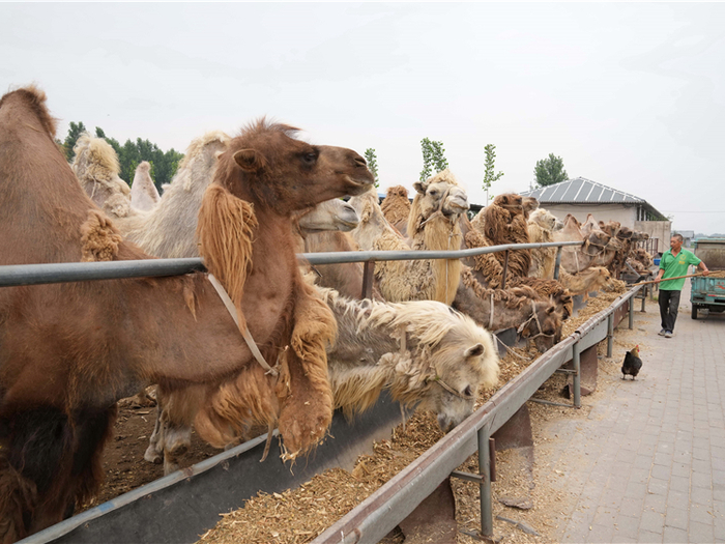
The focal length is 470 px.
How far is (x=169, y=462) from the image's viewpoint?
293 centimetres

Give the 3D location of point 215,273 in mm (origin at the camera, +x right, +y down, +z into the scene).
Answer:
(-556, 4, 1807)

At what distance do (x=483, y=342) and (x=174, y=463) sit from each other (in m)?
2.11

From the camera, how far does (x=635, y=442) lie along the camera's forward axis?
4737 mm

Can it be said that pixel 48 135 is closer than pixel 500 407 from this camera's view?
Yes

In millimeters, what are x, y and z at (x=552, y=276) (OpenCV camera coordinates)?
(3843, 83, 9527)

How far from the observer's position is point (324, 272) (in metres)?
4.57

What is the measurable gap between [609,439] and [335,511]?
3581mm

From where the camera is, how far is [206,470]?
7.27ft

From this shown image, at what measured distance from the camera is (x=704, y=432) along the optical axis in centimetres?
505

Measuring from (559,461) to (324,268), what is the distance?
2783mm

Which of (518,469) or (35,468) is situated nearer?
(35,468)

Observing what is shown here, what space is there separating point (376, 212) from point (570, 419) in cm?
325

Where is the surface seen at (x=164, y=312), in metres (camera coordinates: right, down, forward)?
(-0.73, 0.15, 1.75)

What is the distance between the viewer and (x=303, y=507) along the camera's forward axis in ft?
7.97

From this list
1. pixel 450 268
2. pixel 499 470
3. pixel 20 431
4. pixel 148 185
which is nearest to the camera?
pixel 20 431

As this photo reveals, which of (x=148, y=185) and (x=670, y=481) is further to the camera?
(x=148, y=185)

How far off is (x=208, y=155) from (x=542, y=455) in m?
3.91

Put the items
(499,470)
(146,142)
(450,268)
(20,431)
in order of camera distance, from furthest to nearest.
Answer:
(146,142) → (450,268) → (499,470) → (20,431)

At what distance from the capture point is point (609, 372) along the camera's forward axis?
23.9 ft

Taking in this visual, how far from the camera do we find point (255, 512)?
2.30 m

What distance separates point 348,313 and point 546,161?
58.3 m

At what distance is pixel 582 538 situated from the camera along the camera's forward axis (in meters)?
3.15
